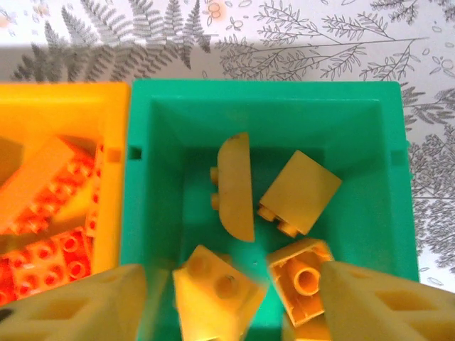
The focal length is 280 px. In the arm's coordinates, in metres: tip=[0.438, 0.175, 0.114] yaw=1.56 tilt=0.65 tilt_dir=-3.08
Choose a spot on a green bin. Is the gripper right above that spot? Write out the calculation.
Green bin: at (346, 124)
Where the gripper would land: (239, 253)
Gap right in the picture ≈ 0.057 m
Gap up in the picture ≈ 0.067 m
Picture right, in the arm's axes = (cos(yaw), sin(yaw)) = (cos(1.56), sin(1.56)) = (0.011, 1.000)
Picture up, in the arm's axes = (-sin(yaw), cos(yaw)) = (-1.000, 0.011)
Move = gap right * picture right + gap up * picture up = 0.057 * (0.011, 1.000) + 0.067 * (-1.000, 0.011) = (-0.066, 0.058) m
Target = tip + move = (0.438, 0.175) + (-0.066, 0.058) = (0.372, 0.233) m
Length of the move = sqrt((-0.066)^2 + 0.058^2) = 0.088 m
Lined up (within 0.02 m)? 0.088 >= 0.02, so no
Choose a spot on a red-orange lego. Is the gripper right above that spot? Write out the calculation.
Red-orange lego: at (33, 195)
Where the gripper would land: (239, 253)
Gap right in the picture ≈ -0.120 m
Gap up in the picture ≈ 0.037 m
Picture right, in the arm's axes = (cos(yaw), sin(yaw)) = (cos(1.56), sin(1.56)) = (0.011, 1.000)
Picture up, in the arm's axes = (-sin(yaw), cos(yaw)) = (-1.000, 0.011)
Move = gap right * picture right + gap up * picture up = -0.120 * (0.011, 1.000) + 0.037 * (-1.000, 0.011) = (-0.038, -0.120) m
Target = tip + move = (0.438, 0.175) + (-0.038, -0.120) = (0.400, 0.055) m
Length of the move = sqrt((-0.038)^2 + (-0.120)^2) = 0.126 m
Lined up (within 0.02 m)? 0.126 >= 0.02, so no
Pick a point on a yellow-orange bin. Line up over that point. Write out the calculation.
Yellow-orange bin: at (84, 114)
Where the gripper would land: (239, 253)
Gap right in the picture ≈ -0.074 m
Gap up in the picture ≈ 0.072 m
Picture right, in the arm's axes = (cos(yaw), sin(yaw)) = (cos(1.56), sin(1.56)) = (0.011, 1.000)
Picture up, in the arm's axes = (-sin(yaw), cos(yaw)) = (-1.000, 0.011)
Move = gap right * picture right + gap up * picture up = -0.074 * (0.011, 1.000) + 0.072 * (-1.000, 0.011) = (-0.073, -0.073) m
Target = tip + move = (0.438, 0.175) + (-0.073, -0.073) = (0.365, 0.102) m
Length of the move = sqrt((-0.073)^2 + (-0.073)^2) = 0.103 m
Lined up before moving (within 0.02 m)? 0.103 >= 0.02, so no
